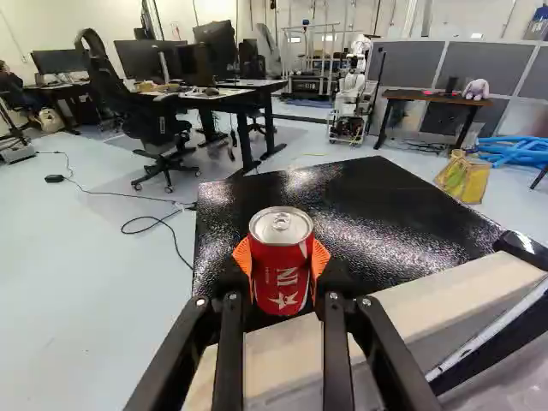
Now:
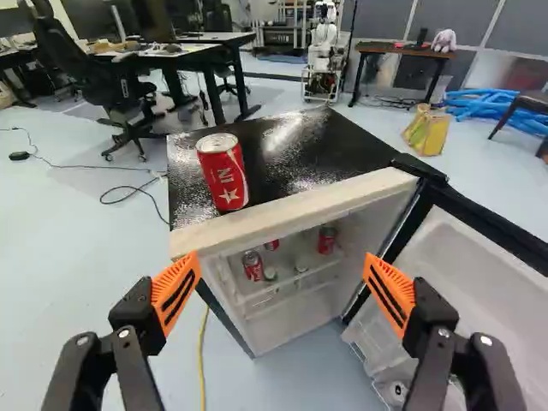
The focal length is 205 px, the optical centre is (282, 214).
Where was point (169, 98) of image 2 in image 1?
[201, 135]
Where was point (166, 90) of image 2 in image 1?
[200, 127]
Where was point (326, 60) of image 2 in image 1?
[353, 105]
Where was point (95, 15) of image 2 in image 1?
[144, 59]
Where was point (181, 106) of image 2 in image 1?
[211, 142]
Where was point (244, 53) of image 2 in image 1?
[274, 98]
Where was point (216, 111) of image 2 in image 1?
[244, 149]
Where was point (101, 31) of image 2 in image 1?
[148, 73]
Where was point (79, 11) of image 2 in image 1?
[130, 55]
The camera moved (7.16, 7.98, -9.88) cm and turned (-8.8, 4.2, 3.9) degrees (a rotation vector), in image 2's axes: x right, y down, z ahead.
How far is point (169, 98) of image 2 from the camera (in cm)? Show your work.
Same point in image 1: (201, 135)
Lens distortion: small
Without the rotation = (201, 135) rotated by (8.8, -4.2, -3.9) degrees = (169, 100)
Parallax in y = 100 - 98 = 2 px, too small to triangulate
Depth ≈ 302.6 cm
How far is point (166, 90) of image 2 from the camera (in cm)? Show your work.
Same point in image 1: (200, 127)
Lens distortion: small
Without the rotation = (200, 127) rotated by (8.8, -4.2, -3.9) degrees = (167, 90)
Parallax in x = 167 - 166 = 1 px, too small to triangulate
Depth ≈ 334.6 cm
